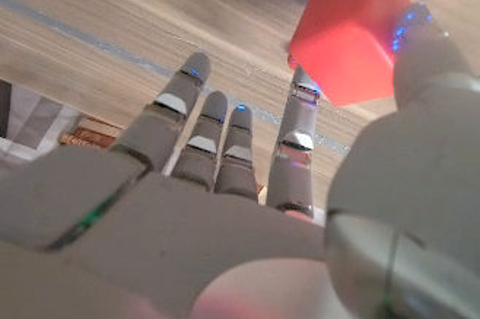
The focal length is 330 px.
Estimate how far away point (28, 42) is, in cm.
35.7
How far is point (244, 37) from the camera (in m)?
0.240
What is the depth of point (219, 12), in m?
0.224
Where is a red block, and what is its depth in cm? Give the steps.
Position in the image: (340, 45)
Edges: (304, 69), (396, 17)
Size in the image = √((396 - 304)² + (69 - 17)²) = 106 px
Real size ≈ 4.2 cm
Depth = focal length × real size / size in the image = 330 × 4.2 / 106 = 13.1 cm
